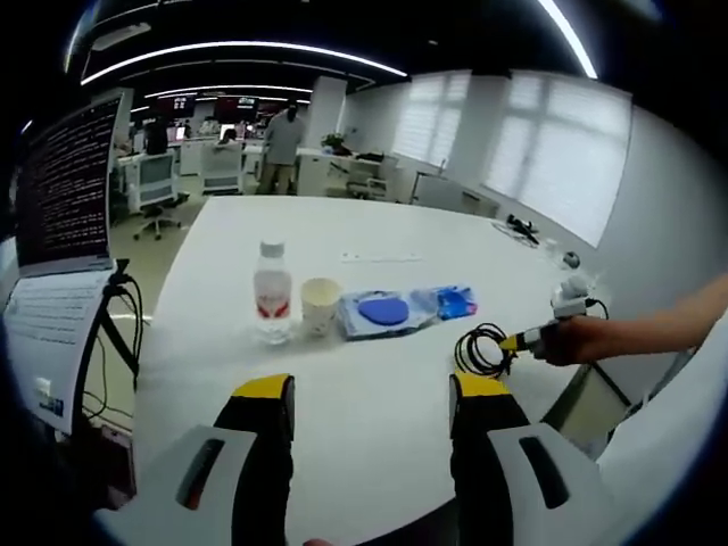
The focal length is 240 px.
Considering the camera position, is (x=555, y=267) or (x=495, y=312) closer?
(x=495, y=312)

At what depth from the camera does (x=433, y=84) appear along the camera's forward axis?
10.614 feet

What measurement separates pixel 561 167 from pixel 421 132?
2566 millimetres

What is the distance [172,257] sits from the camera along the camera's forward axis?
1.668m

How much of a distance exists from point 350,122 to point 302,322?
6.916m

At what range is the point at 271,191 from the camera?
2.737 m

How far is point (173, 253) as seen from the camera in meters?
1.725

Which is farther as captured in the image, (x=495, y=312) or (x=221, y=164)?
(x=221, y=164)

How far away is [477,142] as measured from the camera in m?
2.774

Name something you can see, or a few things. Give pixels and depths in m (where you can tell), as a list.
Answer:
- monitor [69,189]
- person [279,148]: 2.321 m

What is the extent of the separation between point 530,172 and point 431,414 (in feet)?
9.562

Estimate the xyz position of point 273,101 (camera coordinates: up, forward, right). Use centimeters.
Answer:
(449.1, 482.4, -259.3)

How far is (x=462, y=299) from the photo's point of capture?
0.590 metres

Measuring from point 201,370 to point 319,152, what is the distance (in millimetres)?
3439

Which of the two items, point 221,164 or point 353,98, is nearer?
point 221,164

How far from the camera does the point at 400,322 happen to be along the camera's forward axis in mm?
473

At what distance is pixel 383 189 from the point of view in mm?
3181

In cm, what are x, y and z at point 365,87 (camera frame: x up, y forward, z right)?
(484.3, 497.4, -16.2)
